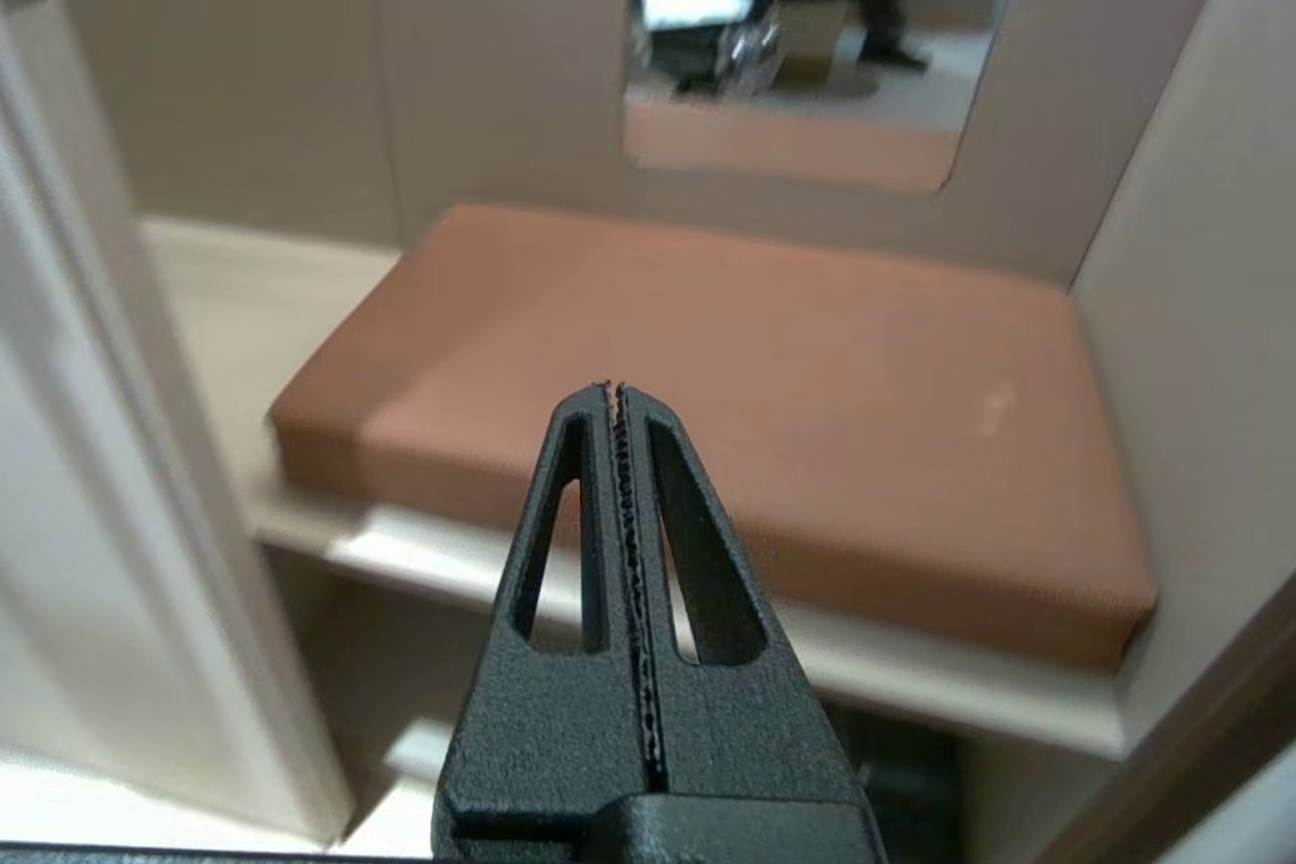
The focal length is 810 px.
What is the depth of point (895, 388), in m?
0.686
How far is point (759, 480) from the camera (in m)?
0.607
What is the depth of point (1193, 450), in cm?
52.8
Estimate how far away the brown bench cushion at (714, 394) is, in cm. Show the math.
Actual size ≈ 66.4 cm
Opposite edges: (356, 310), (1126, 491)
Size in pixels = sqrt((1126 - 356)^2 + (491 - 310)^2) = 791 px
Distance = focal length * actual size / size in pixels = 810 * 66.4 / 791 = 68.0 cm
